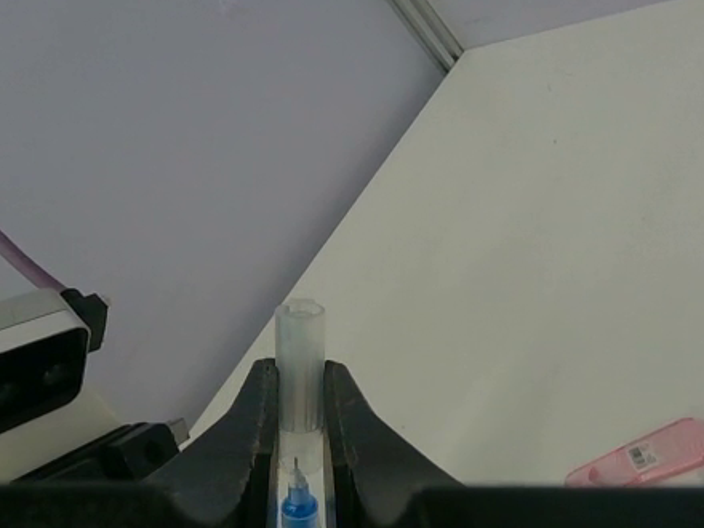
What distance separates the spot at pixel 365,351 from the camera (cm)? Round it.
61 centimeters
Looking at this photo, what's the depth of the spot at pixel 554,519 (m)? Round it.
0.03 meters
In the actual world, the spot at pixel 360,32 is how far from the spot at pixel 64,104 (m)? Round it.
0.39 meters
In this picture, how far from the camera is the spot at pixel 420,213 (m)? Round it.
0.70 meters
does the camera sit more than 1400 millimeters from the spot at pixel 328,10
nope
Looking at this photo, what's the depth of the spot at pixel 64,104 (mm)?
646 millimeters
